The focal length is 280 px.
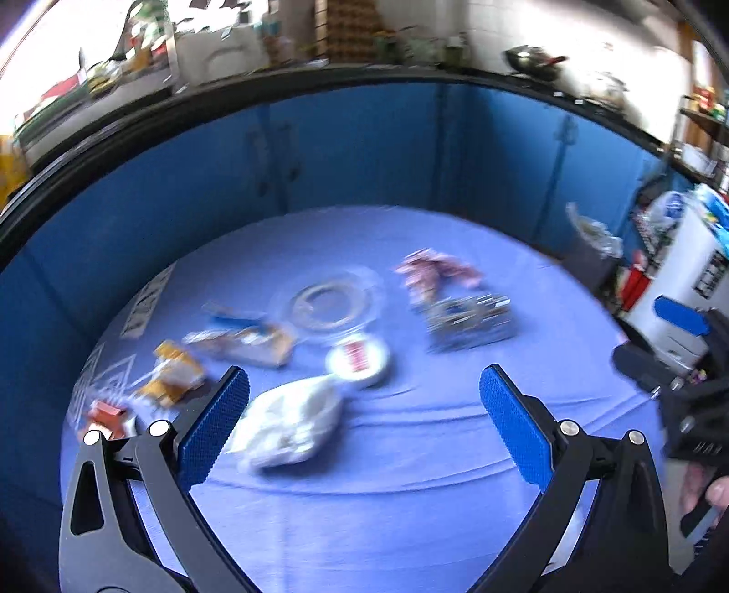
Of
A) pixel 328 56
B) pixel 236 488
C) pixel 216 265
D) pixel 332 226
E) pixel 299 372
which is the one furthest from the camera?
pixel 328 56

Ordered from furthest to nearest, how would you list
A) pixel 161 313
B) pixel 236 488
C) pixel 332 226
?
pixel 332 226, pixel 161 313, pixel 236 488

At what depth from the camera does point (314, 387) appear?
0.544ft

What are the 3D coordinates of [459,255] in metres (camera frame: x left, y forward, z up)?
(-0.102, 0.287, 0.041)

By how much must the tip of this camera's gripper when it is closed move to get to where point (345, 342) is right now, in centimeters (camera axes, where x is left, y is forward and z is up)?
(1.3, 7.2, -0.1)

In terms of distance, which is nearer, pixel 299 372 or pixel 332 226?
pixel 299 372

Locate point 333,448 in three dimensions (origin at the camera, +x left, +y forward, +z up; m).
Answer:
(0.019, 0.159, -0.098)

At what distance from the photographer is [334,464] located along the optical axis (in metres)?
0.151

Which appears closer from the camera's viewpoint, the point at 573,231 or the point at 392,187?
the point at 392,187

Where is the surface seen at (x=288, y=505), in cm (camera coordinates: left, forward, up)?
(4.6, 13.1, -12.8)

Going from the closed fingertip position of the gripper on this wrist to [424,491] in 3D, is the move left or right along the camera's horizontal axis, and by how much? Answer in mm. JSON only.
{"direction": "right", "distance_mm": 37}

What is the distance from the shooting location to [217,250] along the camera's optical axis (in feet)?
0.996

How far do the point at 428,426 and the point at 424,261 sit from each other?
5.57 inches

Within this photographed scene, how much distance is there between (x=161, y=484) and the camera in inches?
1.61

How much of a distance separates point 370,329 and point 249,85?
1.211 ft

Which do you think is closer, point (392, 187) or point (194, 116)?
point (194, 116)

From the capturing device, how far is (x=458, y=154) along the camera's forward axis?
1106 mm

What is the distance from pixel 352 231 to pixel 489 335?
0.625 feet

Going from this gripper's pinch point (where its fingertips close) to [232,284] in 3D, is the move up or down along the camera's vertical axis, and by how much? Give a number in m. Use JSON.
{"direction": "up", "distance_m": 0.044}

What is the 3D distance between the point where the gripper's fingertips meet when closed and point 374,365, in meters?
0.060

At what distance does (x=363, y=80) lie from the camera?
45.8 centimetres

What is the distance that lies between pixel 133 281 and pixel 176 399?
0.661 ft

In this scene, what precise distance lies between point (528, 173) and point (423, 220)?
1078 millimetres

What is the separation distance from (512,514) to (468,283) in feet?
0.656

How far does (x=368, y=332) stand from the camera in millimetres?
222

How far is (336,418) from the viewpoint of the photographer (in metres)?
0.167

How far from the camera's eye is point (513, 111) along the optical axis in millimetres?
895
